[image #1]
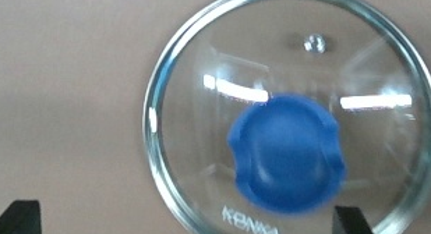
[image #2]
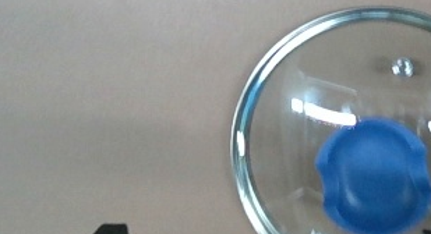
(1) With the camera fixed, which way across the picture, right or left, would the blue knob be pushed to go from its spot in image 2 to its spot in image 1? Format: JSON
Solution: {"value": "left"}
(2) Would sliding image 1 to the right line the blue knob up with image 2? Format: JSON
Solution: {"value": "yes"}
